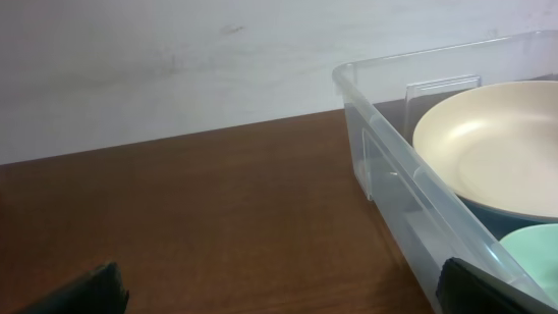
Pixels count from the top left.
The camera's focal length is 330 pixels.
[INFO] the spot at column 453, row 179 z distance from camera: 35.3 centimetres
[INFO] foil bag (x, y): Foil bag not visible
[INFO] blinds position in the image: Not in the image
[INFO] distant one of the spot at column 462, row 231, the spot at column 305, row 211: The spot at column 305, row 211
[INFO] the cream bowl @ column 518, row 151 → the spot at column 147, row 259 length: 43.5 centimetres
